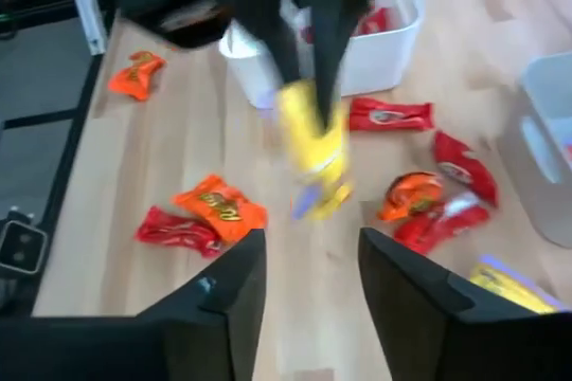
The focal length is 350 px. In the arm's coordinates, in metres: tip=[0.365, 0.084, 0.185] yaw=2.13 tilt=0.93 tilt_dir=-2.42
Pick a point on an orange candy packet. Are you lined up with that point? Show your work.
Orange candy packet: at (216, 201)
Where the gripper would land if lowered straight down: (353, 338)
Offset right in the image ≈ -0.114 m
Offset up in the image ≈ 0.116 m
Image right, in the arm's axes = (cos(yaw), sin(yaw)) = (cos(2.13), sin(2.13)) = (-0.531, 0.848)
Image up, in the arm's axes = (-sin(yaw), cos(yaw)) = (-0.848, -0.531)
Move = offset right * image right + offset up * image up = -0.114 * (-0.531, 0.848) + 0.116 * (-0.848, -0.531) = (-0.038, -0.158) m
New position = tip + move = (0.365, 0.084) + (-0.038, -0.158) = (0.327, -0.074) m
Length of the move = sqrt((-0.038)^2 + (-0.158)^2) = 0.163 m
Lined up (within 0.02 m)? 0.163 >= 0.02, so no
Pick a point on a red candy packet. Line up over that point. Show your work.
Red candy packet: at (458, 163)
Where the gripper would land if lowered straight down: (353, 338)
Offset right in the image ≈ 0.105 m
Offset up in the image ≈ 0.137 m
Image right, in the arm's axes = (cos(yaw), sin(yaw)) = (cos(2.13), sin(2.13)) = (-0.531, 0.848)
Image up, in the arm's axes = (-sin(yaw), cos(yaw)) = (-0.848, -0.531)
Move = offset right * image right + offset up * image up = 0.105 * (-0.531, 0.848) + 0.137 * (-0.848, -0.531) = (-0.172, 0.016) m
New position = tip + move = (0.365, 0.084) + (-0.172, 0.016) = (0.193, 0.100) m
Length of the move = sqrt((-0.172)^2 + 0.016^2) = 0.173 m
Lined up before moving (within 0.02 m)? 0.173 >= 0.02, so no
